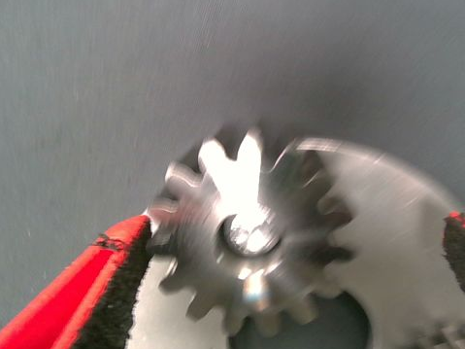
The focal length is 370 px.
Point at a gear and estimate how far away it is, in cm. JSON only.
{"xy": [245, 231], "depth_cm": 8.6}
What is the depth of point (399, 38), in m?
0.127
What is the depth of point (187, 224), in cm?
8.5
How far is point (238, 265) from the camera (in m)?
0.086
